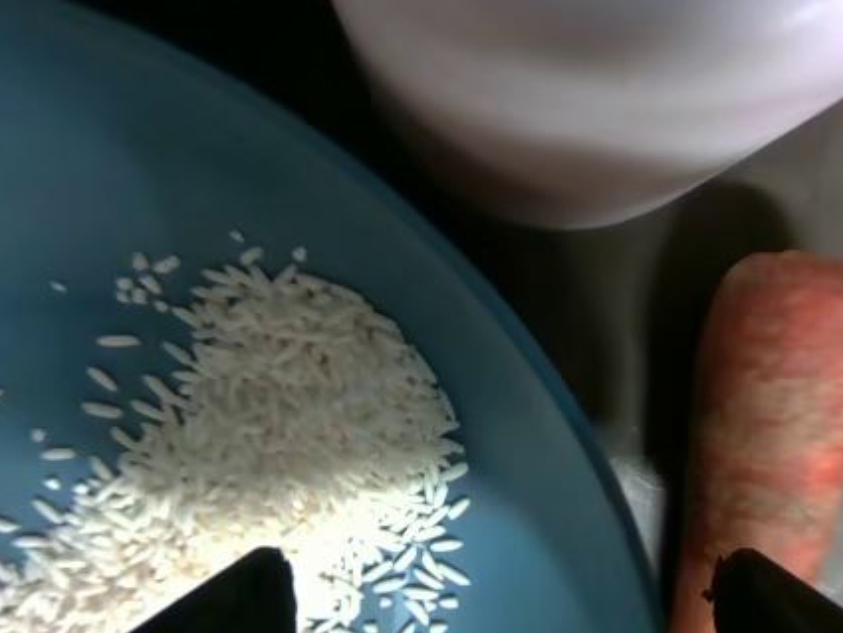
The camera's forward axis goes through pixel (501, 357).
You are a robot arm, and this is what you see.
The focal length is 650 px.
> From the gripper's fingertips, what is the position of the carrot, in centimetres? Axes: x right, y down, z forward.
(4.4, -3.7, 0.3)
